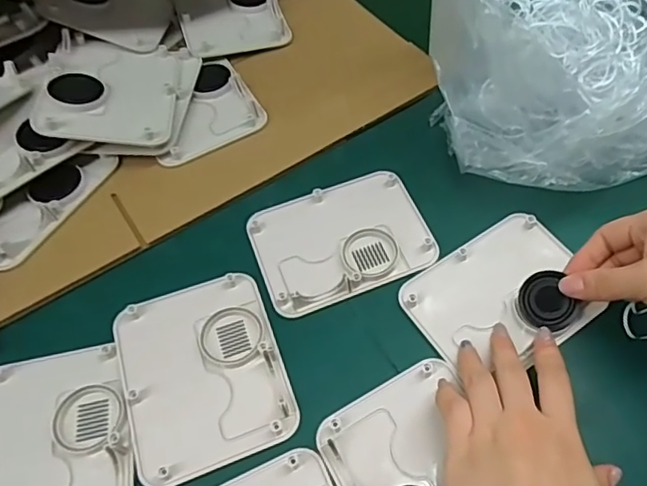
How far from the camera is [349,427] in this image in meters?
0.337

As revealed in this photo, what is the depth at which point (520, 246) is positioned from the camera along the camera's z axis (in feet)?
1.301

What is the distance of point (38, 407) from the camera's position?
36.9 cm

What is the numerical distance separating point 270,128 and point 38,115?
0.171 metres

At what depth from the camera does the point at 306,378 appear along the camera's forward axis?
0.365 metres

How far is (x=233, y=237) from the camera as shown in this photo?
1.406 feet

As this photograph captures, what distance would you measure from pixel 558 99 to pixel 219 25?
328 millimetres

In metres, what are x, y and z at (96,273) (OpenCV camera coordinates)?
(-0.161, 0.022, 0.419)

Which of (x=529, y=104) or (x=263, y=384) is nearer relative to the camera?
(x=263, y=384)

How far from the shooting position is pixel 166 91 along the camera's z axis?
48.7 centimetres

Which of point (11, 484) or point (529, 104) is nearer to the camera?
point (11, 484)

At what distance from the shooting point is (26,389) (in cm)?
37.9

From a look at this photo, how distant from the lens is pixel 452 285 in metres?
0.385

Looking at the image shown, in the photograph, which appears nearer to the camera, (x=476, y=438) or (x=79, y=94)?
(x=476, y=438)

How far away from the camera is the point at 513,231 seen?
1.323 feet

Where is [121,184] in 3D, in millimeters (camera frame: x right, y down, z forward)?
(-159, -46, 463)

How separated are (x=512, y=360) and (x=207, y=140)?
0.305 meters

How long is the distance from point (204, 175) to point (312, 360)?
0.182 m

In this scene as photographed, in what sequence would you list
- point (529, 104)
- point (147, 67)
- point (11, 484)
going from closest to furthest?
1. point (11, 484)
2. point (529, 104)
3. point (147, 67)

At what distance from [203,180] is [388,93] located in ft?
0.578

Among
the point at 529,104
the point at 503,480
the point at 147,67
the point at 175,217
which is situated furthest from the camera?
the point at 147,67

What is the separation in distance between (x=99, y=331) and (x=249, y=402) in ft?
0.378

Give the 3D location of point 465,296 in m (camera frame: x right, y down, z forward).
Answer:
(0.100, 0.038, 0.380)
